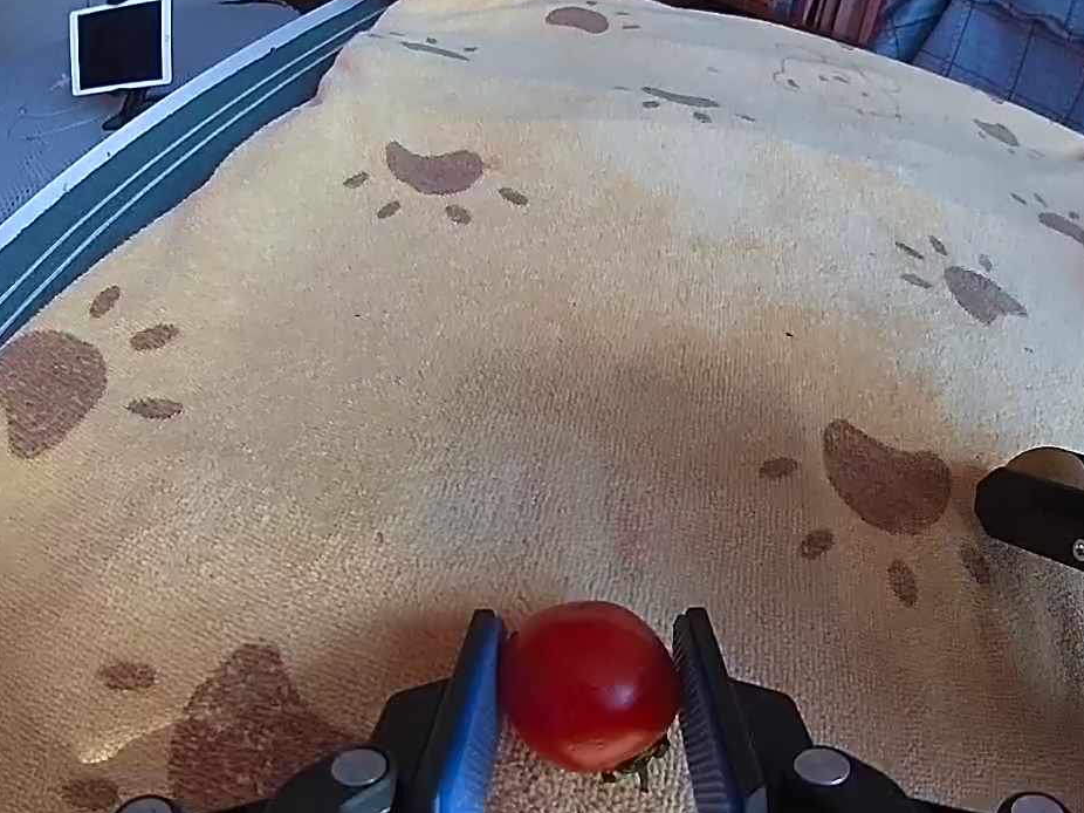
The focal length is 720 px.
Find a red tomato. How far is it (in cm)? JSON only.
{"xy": [585, 680], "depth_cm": 10.6}
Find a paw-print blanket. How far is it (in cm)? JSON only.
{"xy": [592, 294], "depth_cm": 22.6}
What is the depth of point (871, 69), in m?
0.468
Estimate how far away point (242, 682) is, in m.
0.121
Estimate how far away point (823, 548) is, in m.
0.172
